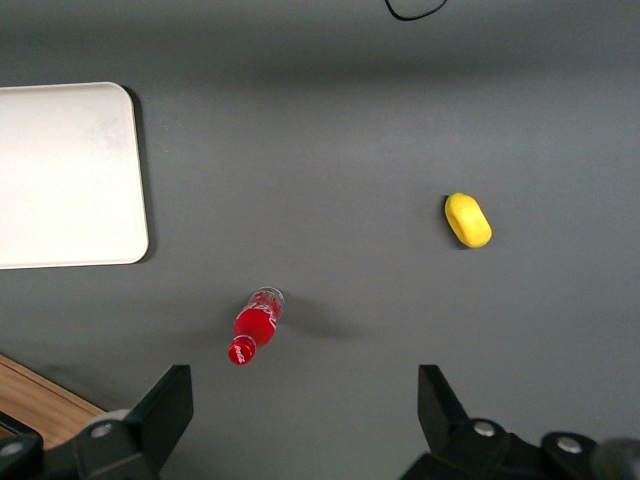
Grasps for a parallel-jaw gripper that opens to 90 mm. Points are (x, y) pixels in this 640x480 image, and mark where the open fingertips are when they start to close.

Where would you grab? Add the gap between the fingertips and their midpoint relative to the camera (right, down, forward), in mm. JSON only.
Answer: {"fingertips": [[227, 334], [264, 352]], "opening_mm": 49, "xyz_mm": [-93, 122, 453]}

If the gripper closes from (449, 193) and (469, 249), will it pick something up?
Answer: Yes

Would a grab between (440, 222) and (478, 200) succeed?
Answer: Yes

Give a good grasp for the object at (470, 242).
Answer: [[438, 234], [488, 204]]

